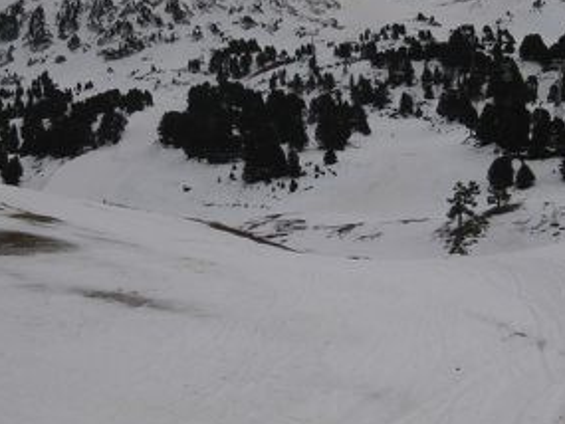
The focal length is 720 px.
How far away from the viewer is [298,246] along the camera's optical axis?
4670 centimetres

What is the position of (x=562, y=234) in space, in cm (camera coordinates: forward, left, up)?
(3916, -1503, -119)

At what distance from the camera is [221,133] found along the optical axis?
76.7 metres

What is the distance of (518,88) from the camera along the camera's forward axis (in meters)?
75.0

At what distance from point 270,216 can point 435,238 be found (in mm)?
17551

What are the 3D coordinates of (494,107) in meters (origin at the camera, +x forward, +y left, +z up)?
(63.95, -18.98, 9.32)

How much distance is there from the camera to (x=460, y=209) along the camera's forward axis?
4263cm

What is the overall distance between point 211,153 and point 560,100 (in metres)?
35.3

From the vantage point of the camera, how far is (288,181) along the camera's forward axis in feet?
224

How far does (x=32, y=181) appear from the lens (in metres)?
78.7

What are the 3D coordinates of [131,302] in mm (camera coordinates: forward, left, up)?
(12898, 2690, -1600)

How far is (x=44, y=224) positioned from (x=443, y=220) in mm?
31874

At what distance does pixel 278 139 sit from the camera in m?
74.6

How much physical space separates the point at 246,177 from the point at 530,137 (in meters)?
26.3

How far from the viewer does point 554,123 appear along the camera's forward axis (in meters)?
59.9

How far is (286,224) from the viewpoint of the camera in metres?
53.4
